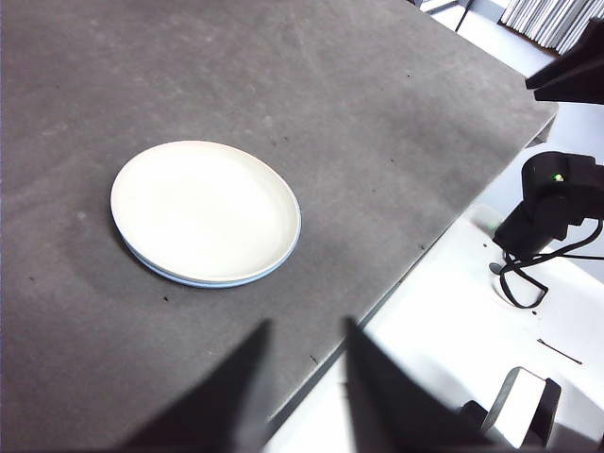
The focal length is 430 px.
<question>Let me know whether the white plate exceeds 100 mm in width. Write 1 for yes and 0 for no.</question>
<answer>1</answer>
<question>depth from camera for the white plate
I need it in millimetres. Tell me briefly.</question>
<answer>Approximately 499 mm.</answer>
